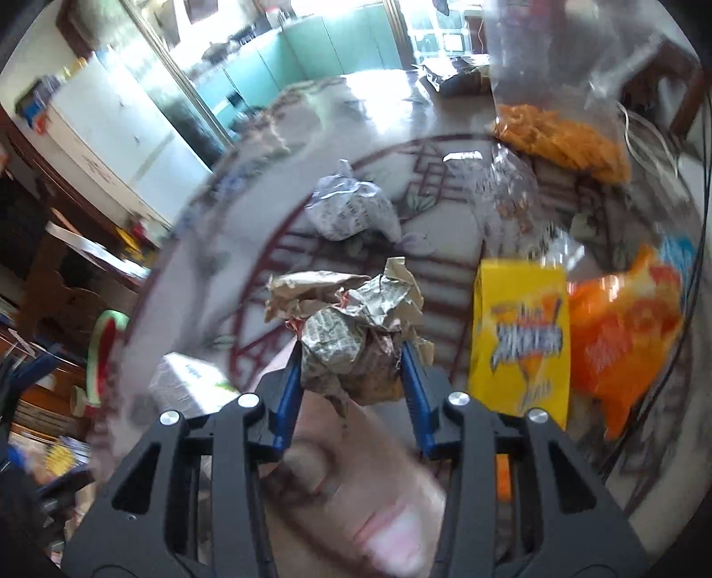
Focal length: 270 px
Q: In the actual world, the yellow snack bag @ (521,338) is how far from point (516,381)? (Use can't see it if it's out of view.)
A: I get 2.3 cm.
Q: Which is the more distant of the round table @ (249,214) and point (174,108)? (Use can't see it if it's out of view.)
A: That would be point (174,108).
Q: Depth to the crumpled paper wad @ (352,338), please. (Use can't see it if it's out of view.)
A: The camera is 9.7 cm from the crumpled paper wad @ (352,338).
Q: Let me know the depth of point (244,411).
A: Looks like 6.9 cm.
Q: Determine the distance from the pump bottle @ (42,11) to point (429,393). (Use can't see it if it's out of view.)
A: can't see it
